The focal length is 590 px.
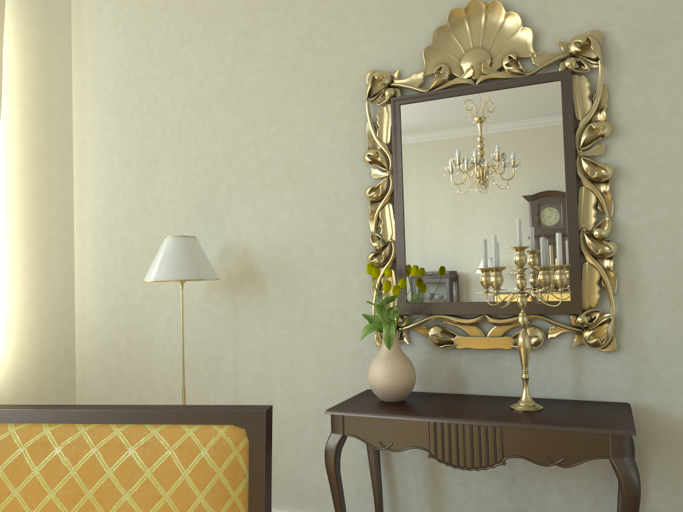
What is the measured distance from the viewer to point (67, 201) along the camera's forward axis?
148 inches

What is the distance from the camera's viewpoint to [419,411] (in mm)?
2363

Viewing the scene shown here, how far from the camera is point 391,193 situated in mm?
2859

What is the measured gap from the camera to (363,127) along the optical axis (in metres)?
2.97

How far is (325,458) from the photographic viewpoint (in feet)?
7.93

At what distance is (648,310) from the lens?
244 cm

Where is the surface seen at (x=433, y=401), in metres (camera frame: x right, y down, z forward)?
(0.39, 0.62, 2.53)

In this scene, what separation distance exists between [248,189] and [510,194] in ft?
4.62

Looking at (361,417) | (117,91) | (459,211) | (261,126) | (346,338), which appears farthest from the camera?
(117,91)

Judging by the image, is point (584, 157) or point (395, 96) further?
point (395, 96)

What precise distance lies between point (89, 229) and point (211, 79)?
4.06ft

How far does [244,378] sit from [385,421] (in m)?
1.13

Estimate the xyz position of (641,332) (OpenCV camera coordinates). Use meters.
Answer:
(1.24, 0.32, 2.44)

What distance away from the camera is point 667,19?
7.98ft

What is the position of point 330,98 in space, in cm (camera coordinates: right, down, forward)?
(-6, -81, 305)

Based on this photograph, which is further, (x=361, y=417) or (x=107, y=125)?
(x=107, y=125)

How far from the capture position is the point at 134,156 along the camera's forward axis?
11.7 ft

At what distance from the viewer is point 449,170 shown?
2739 millimetres

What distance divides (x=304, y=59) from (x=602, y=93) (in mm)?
1480

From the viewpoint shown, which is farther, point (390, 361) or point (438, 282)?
point (438, 282)

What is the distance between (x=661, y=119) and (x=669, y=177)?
9.6 inches

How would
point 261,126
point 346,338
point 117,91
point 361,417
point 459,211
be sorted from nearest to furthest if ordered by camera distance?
point 361,417 < point 459,211 < point 346,338 < point 261,126 < point 117,91

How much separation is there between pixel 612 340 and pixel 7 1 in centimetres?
395
